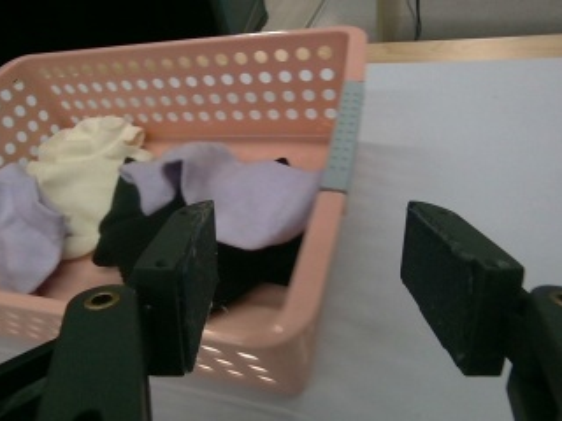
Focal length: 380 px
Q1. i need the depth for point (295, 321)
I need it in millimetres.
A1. 116 millimeters

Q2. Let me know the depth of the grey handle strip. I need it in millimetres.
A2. 168 millimeters

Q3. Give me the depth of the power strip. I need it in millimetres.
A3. I don't see a power strip.

